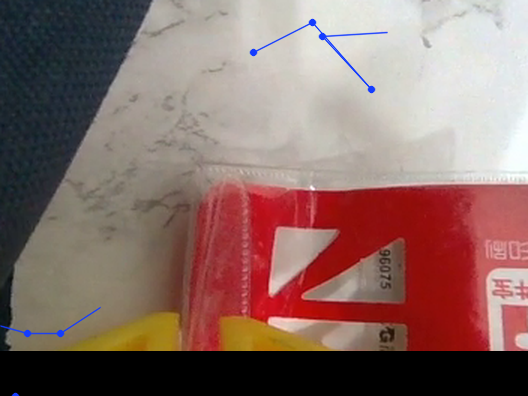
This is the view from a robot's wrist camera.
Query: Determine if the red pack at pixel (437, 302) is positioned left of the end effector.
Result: No.
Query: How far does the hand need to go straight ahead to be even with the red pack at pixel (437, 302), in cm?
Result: Around 0.9 centimeters.
